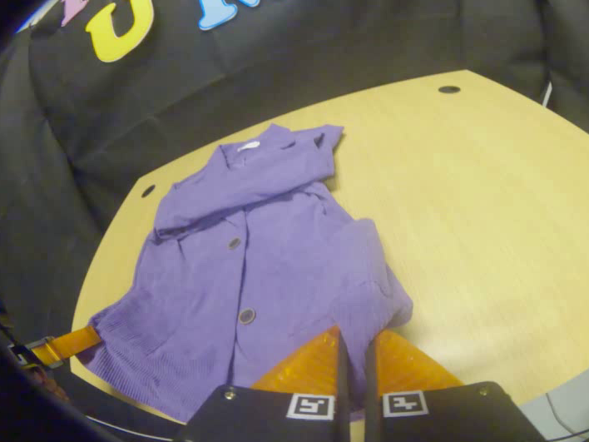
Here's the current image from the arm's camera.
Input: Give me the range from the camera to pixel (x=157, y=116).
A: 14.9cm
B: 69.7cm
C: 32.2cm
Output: B
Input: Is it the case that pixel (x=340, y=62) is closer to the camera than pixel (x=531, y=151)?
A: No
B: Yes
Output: A
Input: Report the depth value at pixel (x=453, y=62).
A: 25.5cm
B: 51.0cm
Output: B
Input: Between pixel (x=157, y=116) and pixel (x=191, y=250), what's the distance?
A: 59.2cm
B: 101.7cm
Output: A
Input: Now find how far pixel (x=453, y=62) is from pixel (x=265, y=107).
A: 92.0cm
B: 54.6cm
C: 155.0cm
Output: B
